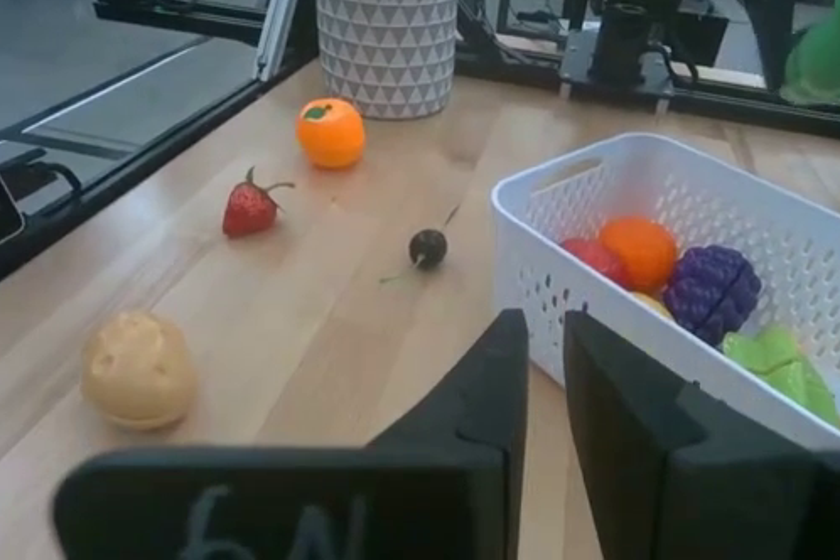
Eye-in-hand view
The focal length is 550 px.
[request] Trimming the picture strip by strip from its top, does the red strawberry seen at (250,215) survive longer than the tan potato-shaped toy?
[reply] no
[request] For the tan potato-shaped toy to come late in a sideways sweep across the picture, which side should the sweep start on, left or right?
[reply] right
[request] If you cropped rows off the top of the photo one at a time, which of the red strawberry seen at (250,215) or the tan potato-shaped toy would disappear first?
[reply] the red strawberry
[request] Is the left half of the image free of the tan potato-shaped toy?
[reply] no
